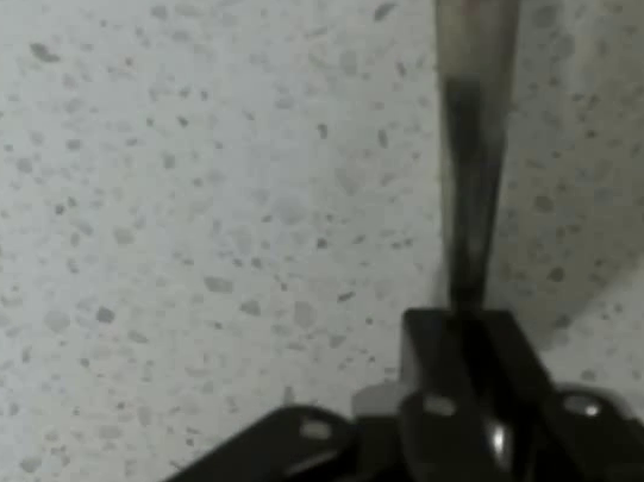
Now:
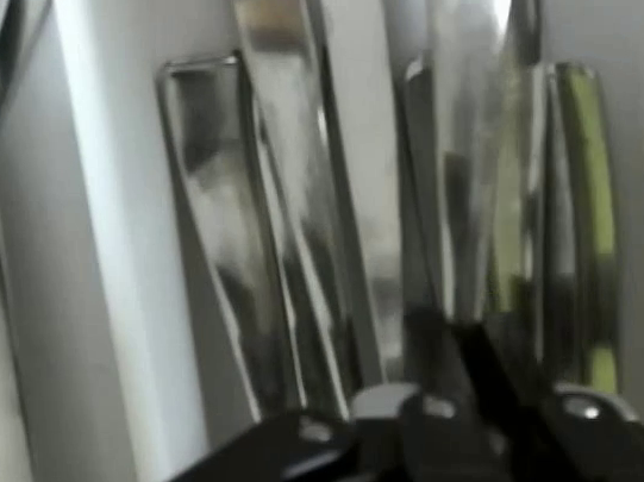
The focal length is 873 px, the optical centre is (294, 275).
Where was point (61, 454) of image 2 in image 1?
out of view
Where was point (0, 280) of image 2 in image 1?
out of view
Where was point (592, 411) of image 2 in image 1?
on the gripper
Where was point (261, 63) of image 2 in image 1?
out of view
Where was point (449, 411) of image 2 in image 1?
on the gripper
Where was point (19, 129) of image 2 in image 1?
out of view
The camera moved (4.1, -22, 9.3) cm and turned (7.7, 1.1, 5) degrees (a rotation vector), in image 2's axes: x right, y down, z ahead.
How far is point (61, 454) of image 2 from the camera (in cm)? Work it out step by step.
In image 1: out of view, so can't triangulate
Estimated depth ≈ 19.3 cm
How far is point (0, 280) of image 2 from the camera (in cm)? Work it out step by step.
In image 1: out of view, so can't triangulate
Estimated depth ≈ 18.3 cm
